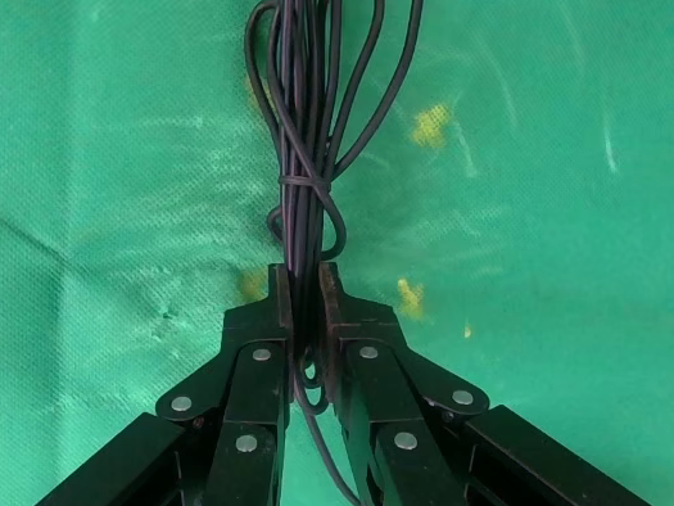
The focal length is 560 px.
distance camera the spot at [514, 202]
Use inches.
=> 8.0 inches
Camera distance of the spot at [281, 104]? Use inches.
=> 5.8 inches
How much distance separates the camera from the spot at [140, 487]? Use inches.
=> 3.2 inches
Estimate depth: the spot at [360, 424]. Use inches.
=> 4.0 inches
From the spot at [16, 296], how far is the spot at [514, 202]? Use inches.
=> 6.5 inches
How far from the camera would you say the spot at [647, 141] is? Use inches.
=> 8.6 inches
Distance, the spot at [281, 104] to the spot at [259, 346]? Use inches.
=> 2.6 inches
